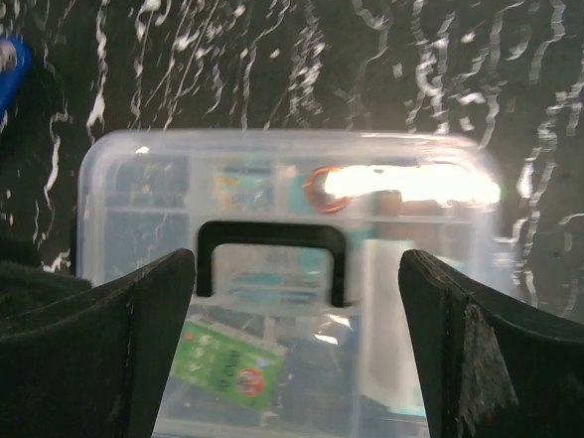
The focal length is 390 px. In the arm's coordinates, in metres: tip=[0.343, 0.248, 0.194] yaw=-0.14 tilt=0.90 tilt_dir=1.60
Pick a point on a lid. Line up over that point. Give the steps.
Lid: pixel (301, 220)
Spot straight below the gripper: (316, 247)
Gap right in the image ~ -0.007 m
Gap up in the image ~ 0.013 m
Image right, in the arm's axes = (cos(yaw), sin(yaw)) = (cos(-0.14), sin(-0.14)) = (0.990, -0.140)
Image up, in the arm's axes = (-sin(yaw), cos(yaw)) = (0.140, 0.990)
Move = gap right * image right + gap up * image up = -0.007 * (0.990, -0.140) + 0.013 * (0.140, 0.990) = (-0.005, 0.014) m
New position = tip + move = (0.343, 0.248) + (-0.005, 0.014) = (0.338, 0.262) m
Length of the move = sqrt((-0.005)**2 + 0.014**2) = 0.015 m
Lined up already (within 0.02 m)? 0.015 < 0.02, so yes
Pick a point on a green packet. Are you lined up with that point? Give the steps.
Green packet: pixel (221, 360)
Spot straight below the gripper: (316, 247)
Gap right in the image ~ -0.051 m
Gap up in the image ~ -0.062 m
Image right, in the arm's axes = (cos(yaw), sin(yaw)) = (cos(-0.14), sin(-0.14)) = (0.990, -0.140)
Image up, in the arm's axes = (-sin(yaw), cos(yaw)) = (0.140, 0.990)
Move = gap right * image right + gap up * image up = -0.051 * (0.990, -0.140) + (-0.062) * (0.140, 0.990) = (-0.059, -0.054) m
New position = tip + move = (0.343, 0.248) + (-0.059, -0.054) = (0.284, 0.194) m
Length of the move = sqrt((-0.059)**2 + (-0.054)**2) = 0.080 m
Lined up (within 0.02 m)? 0.080 >= 0.02, so no
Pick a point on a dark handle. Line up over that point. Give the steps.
Dark handle: pixel (215, 233)
Spot straight below the gripper: (316, 247)
Gap right in the image ~ -0.051 m
Gap up in the image ~ 0.006 m
Image right, in the arm's axes = (cos(yaw), sin(yaw)) = (cos(-0.14), sin(-0.14)) = (0.990, -0.140)
Image up, in the arm's axes = (-sin(yaw), cos(yaw)) = (0.140, 0.990)
Move = gap right * image right + gap up * image up = -0.051 * (0.990, -0.140) + 0.006 * (0.140, 0.990) = (-0.050, 0.013) m
New position = tip + move = (0.343, 0.248) + (-0.050, 0.013) = (0.293, 0.261) m
Length of the move = sqrt((-0.050)**2 + 0.013**2) = 0.052 m
Lined up already (within 0.02 m)? 0.052 >= 0.02, so no
